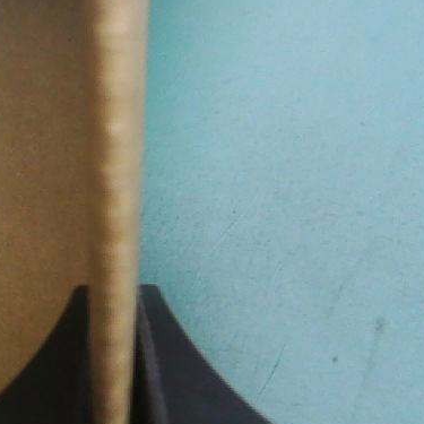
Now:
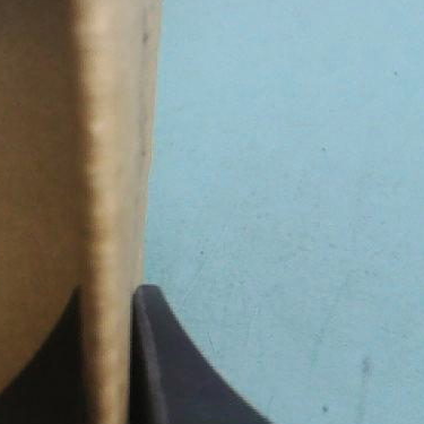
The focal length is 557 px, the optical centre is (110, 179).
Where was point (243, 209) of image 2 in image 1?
[277, 175]
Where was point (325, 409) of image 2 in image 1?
[334, 359]
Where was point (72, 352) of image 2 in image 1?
on the gripper
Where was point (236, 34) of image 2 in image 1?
[288, 12]
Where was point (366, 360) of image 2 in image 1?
[381, 319]
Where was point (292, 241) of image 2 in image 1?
[321, 207]
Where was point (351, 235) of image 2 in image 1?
[380, 205]
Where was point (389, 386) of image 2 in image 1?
[400, 344]
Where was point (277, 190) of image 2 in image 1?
[312, 159]
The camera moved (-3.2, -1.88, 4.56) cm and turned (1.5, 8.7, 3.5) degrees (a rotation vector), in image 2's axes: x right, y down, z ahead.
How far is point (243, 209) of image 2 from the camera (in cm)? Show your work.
Same point in image 1: (277, 175)
Lens distortion: small
Without the rotation = (277, 175) rotated by (-1.5, -8.7, -3.5) degrees = (188, 182)
Shift in x = 188 - 243 = -55 px
Pixels from centre = 188 - 110 = 78 px
Depth = (focal length × move right - pixels from centre × move ahead) / shift = (557 × (-3.2) - 78 × 4.56) / (-55) = (-1782.4 - 355.68) / (-55) = -2138.08 / (-55) = 38.9 cm
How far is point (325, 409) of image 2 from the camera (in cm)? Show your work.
Same point in image 1: (334, 359)
Lens distortion: small
Without the rotation = (334, 359) rotated by (-1.5, -8.7, -3.5) degrees = (253, 355)
Shift in x = 253 - 325 = -72 px
Pixels from centre = 253 - 110 = 143 px
Depth = (focal length × move right - pixels from centre × move ahead) / shift = (557 × (-3.2) - 143 × 4.56) / (-72) = (-1782.4 - 652.08) / (-72) = -2434.48 / (-72) = 33.8 cm
